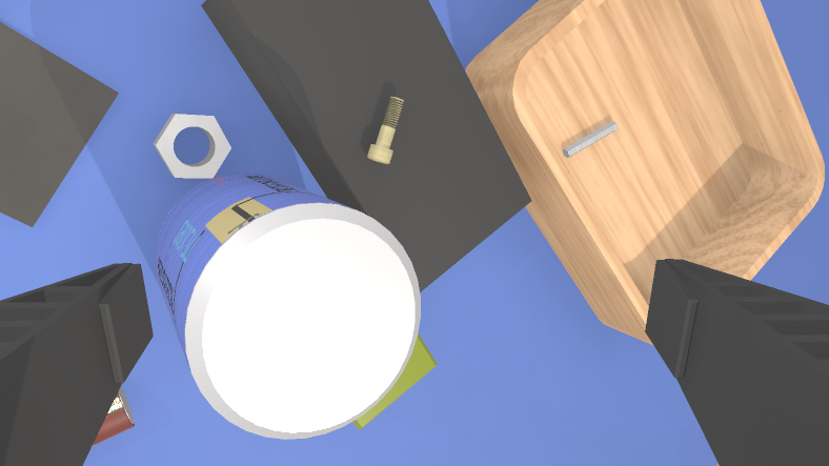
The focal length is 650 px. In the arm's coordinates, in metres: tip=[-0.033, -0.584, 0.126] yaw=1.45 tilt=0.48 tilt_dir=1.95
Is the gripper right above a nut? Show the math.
Nut: at (210, 159)
Spot straight below the gripper: (310, 242)
Offset right in the picture ≈ -0.012 m
Offset up in the picture ≈ 0.018 m
Picture right, in the arm's axes = (cos(yaw), sin(yaw)) = (cos(1.45), sin(1.45)) = (0.121, 0.993)
Picture up, in the arm's axes = (-sin(yaw), cos(yaw)) = (-0.993, 0.121)
Move = offset right · picture right + offset up · picture up = -0.012 · (0.121, 0.993) + 0.018 · (-0.993, 0.121) = (-0.019, -0.010) m
New position = tip + move = (-0.033, -0.584) + (-0.019, -0.010) = (-0.052, -0.594) m
Length of the move = √((-0.019)² + (-0.010)²) = 0.021 m
Lined up (within 0.02 m)? 0.021 ≥ 0.02, so no
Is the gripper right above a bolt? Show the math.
Bolt: at (386, 133)
Spot straight below the gripper: (310, 242)
Offset right in the picture ≈ 0.050 m
Offset up in the picture ≈ 0.029 m
Picture right, in the arm's axes = (cos(yaw), sin(yaw)) = (cos(1.45), sin(1.45)) = (0.121, 0.993)
Picture up, in the arm's axes = (-sin(yaw), cos(yaw)) = (-0.993, 0.121)
Move = offset right · picture right + offset up · picture up = 0.050 · (0.121, 0.993) + 0.029 · (-0.993, 0.121) = (-0.023, 0.053) m
New position = tip + move = (-0.033, -0.584) + (-0.023, 0.053) = (-0.056, -0.531) m
Length of the move = √((-0.023)² + 0.053²) = 0.058 m
Lined up (within 0.02 m)? 0.058 ≥ 0.02, so no
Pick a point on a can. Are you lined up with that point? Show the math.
Can: at (286, 304)
Spot straight below the gripper: (310, 242)
Offset right in the picture ≈ -0.007 m
Offset up in the picture ≈ -0.018 m
Picture right, in the arm's axes = (cos(yaw), sin(yaw)) = (cos(1.45), sin(1.45)) = (0.121, 0.993)
Picture up, in the arm's axes = (-sin(yaw), cos(yaw)) = (-0.993, 0.121)
Move = offset right · picture right + offset up · picture up = -0.007 · (0.121, 0.993) + (-0.018) · (-0.993, 0.121) = (0.017, -0.009) m
New position = tip + move = (-0.033, -0.584) + (0.017, -0.009) = (-0.016, -0.593) m
Length of the move = √(0.017² + (-0.009)²) = 0.019 m
Lined up (within 0.02 m)? 0.019 < 0.02, so yes
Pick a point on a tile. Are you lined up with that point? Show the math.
Tile: at (20, 117)
Spot straight below the gripper: (310, 242)
Offset right in the picture ≈ -0.079 m
Offset up in the picture ≈ 0.036 m
Picture right, in the arm's axes = (cos(yaw), sin(yaw)) = (cos(1.45), sin(1.45)) = (0.121, 0.993)
Picture up, in the arm's axes = (-sin(yaw), cos(yaw)) = (-0.993, 0.121)
Move = offset right · picture right + offset up · picture up = -0.079 · (0.121, 0.993) + 0.036 · (-0.993, 0.121) = (-0.045, -0.074) m
New position = tip + move = (-0.033, -0.584) + (-0.045, -0.074) = (-0.078, -0.658) m
Length of the move = √((-0.045)² + (-0.074)²) = 0.087 m
Lined up (within 0.02 m)? 0.087 ≥ 0.02, so no
